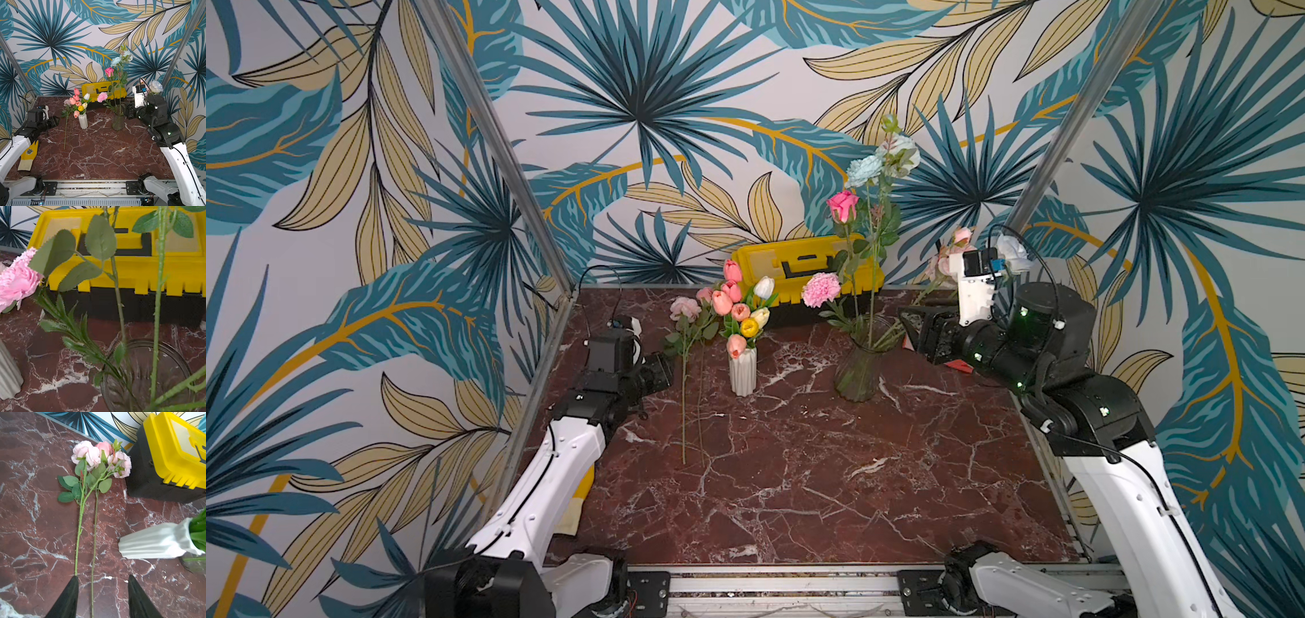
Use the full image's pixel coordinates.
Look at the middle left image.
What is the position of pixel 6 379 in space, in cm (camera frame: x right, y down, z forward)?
(-17.4, 11.4, 49.9)

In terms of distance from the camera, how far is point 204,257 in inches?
18.38

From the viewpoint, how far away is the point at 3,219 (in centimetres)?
74.7

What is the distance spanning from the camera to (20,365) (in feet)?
1.92

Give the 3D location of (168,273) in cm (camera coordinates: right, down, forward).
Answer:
(10.5, -5.8, 47.6)

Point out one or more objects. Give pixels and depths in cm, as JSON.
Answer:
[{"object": "pink carnation", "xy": [16, 282], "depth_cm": 23.6}]

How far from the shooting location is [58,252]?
24.1 centimetres

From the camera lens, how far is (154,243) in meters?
0.50

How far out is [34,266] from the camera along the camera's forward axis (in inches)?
8.87

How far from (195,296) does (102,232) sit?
0.923ft

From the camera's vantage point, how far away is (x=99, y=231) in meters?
0.25

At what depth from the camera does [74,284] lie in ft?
1.03

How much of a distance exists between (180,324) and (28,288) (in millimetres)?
426
